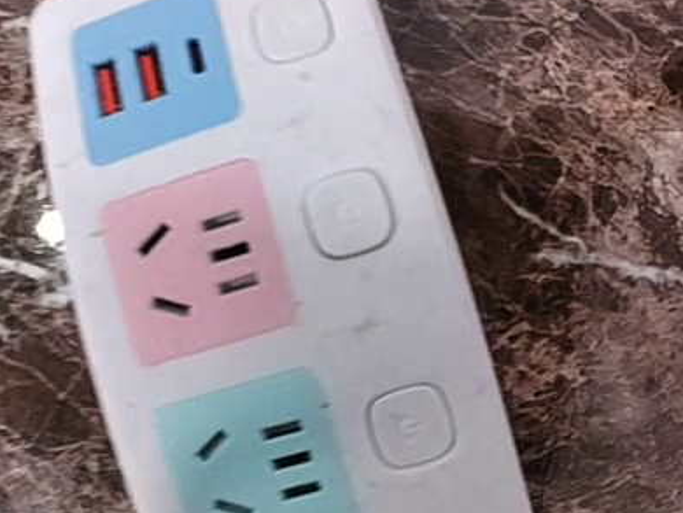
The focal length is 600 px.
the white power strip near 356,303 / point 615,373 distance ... 7 cm
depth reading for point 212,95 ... 12 cm
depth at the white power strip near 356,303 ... 11 cm
